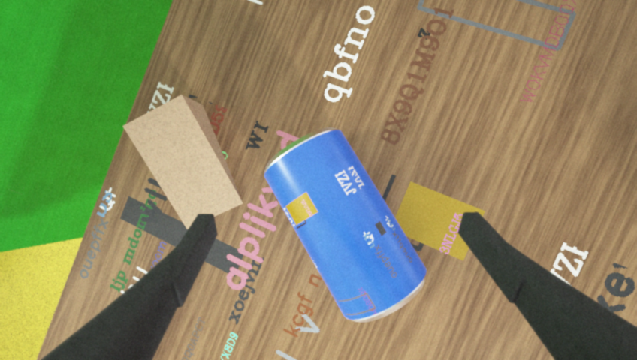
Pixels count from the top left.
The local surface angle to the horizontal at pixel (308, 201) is 15 deg.
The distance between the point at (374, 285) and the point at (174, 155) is 19 cm.
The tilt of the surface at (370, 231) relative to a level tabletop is 28 deg.
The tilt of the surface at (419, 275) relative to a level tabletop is 55 deg.
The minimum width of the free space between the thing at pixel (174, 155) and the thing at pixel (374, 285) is 5 cm.
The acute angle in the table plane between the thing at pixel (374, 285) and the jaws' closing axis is 59 deg.
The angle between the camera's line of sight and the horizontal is 80 deg.
